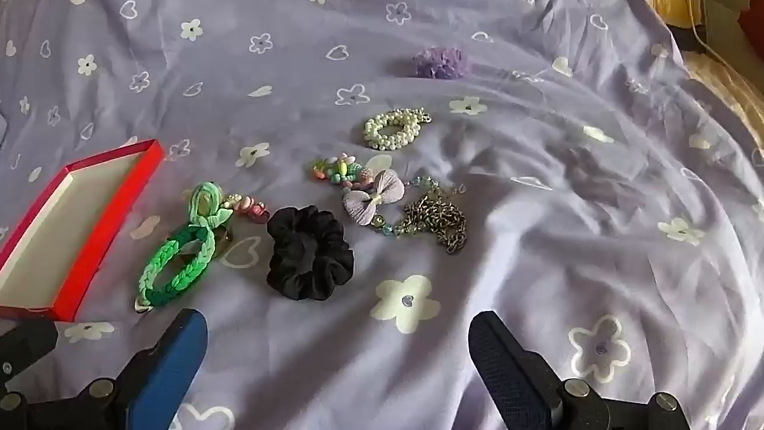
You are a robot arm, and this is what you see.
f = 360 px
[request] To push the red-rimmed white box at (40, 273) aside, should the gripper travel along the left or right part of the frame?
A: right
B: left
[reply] B: left
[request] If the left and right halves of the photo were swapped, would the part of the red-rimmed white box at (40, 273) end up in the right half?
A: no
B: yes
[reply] B: yes
